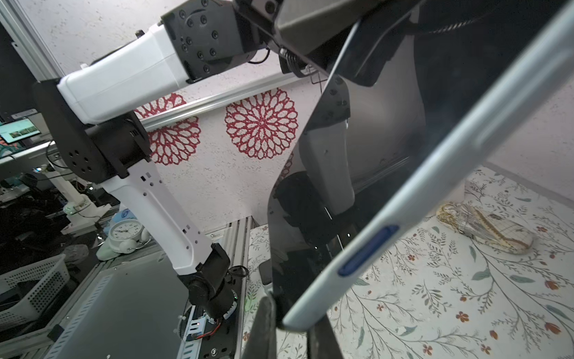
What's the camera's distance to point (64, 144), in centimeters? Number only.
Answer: 30.8
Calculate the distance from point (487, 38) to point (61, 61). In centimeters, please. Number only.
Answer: 80.7
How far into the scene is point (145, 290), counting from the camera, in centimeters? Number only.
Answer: 64.0
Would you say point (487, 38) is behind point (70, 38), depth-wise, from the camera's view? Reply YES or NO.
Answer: NO
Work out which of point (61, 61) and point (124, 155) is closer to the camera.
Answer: point (124, 155)
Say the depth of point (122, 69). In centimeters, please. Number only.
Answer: 25.5
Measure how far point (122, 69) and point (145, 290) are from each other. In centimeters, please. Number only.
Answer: 58.9
